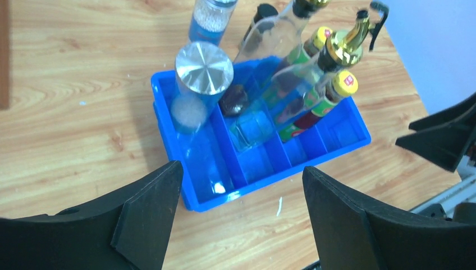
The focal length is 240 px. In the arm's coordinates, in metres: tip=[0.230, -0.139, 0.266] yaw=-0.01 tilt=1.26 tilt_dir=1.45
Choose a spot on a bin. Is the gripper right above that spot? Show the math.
Bin: pixel (196, 141)
Where the gripper would land: (194, 199)
Error right in the picture ≈ 0.008 m
Error up in the picture ≈ 0.104 m
Picture right, in the arm's axes = (cos(yaw), sin(yaw)) = (cos(-0.01), sin(-0.01)) = (1.000, -0.010)
Picture up, in the arm's axes = (-sin(yaw), cos(yaw)) = (0.010, 1.000)
Move = error right × picture right + error up × picture up = 0.008 × (1.000, -0.010) + 0.104 × (0.010, 1.000) = (0.009, 0.104) m
Target = tip + move = (0.230, -0.139) + (0.009, 0.104) = (0.239, -0.035) m
Length of the move = √(0.009² + 0.104²) = 0.104 m
Lined up (within 0.02 m)? 0.104 ≥ 0.02, so no
